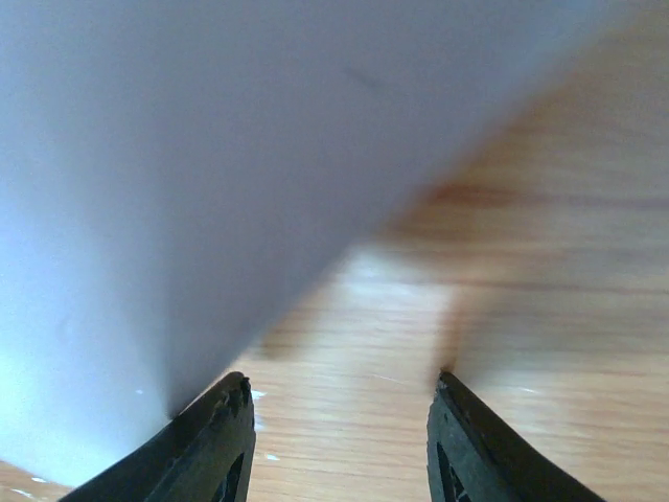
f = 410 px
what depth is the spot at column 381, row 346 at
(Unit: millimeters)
It's 92 millimeters away.
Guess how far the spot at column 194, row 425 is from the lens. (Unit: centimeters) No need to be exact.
That's 7 centimeters.
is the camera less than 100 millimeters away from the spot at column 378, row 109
yes
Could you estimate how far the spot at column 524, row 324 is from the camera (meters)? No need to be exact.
Depth: 0.08 meters.
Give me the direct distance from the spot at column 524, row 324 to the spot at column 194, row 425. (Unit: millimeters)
I get 64 millimeters.
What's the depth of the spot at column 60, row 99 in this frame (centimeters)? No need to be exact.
I'd estimate 7 centimeters.
